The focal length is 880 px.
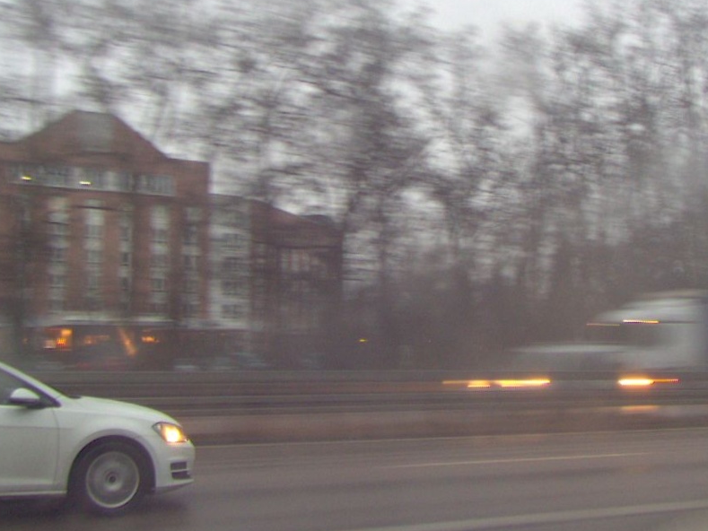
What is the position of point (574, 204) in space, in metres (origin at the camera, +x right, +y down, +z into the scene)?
(10.32, -2.67, 41.58)

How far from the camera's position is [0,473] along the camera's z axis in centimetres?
699

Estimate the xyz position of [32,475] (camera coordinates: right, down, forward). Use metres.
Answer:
(-2.60, 1.64, 7.05)

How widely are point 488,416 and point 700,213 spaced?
41.0m

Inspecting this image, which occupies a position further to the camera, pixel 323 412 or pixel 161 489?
pixel 323 412

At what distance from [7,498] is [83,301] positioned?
1074 inches

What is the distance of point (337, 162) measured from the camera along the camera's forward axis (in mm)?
41831

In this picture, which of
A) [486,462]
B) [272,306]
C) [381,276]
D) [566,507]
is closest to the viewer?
[566,507]

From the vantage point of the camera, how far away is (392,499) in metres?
8.47

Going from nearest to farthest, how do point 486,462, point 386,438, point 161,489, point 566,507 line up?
point 566,507 < point 161,489 < point 486,462 < point 386,438

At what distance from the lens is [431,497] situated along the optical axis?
8652 mm

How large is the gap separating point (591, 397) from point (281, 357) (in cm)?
2351

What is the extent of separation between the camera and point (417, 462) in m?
11.4

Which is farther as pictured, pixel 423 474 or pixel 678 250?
pixel 678 250

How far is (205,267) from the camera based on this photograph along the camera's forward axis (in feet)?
106

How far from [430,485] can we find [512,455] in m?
3.04

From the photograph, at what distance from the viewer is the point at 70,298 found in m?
31.6

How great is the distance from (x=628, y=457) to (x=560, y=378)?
5917 mm

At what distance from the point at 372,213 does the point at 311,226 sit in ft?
9.30

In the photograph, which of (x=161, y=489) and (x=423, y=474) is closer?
(x=161, y=489)

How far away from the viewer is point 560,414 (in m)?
19.2

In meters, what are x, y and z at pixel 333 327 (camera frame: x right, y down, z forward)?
(-0.98, 2.89, 42.45)

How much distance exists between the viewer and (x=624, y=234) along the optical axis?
146 feet
